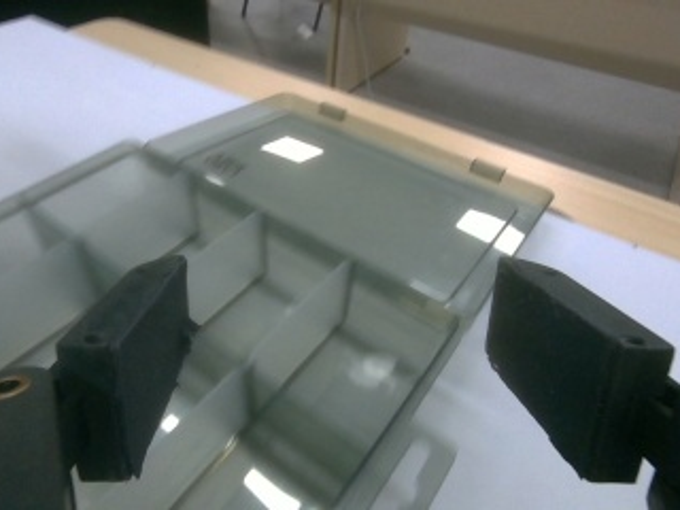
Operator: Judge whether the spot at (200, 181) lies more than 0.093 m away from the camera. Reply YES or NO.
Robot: YES
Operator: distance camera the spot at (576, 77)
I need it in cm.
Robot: about 213 cm
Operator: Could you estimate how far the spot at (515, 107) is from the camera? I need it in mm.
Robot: about 1878 mm
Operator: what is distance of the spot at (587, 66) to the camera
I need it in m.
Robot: about 1.37 m
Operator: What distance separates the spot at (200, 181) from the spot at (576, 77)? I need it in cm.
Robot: about 232 cm
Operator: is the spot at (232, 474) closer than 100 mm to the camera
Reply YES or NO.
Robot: NO
